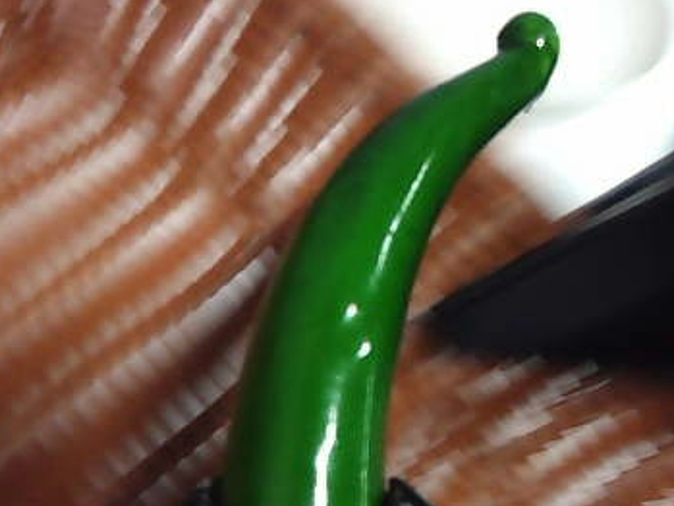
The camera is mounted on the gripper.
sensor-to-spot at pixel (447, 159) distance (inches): 6
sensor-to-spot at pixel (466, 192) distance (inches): 9
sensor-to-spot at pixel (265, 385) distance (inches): 5
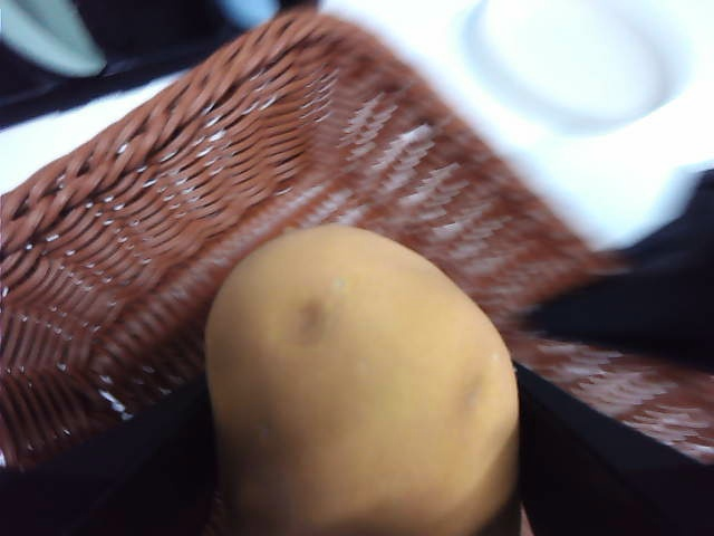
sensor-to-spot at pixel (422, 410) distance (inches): 4
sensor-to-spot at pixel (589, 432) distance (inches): 4
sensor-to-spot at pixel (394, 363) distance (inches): 4
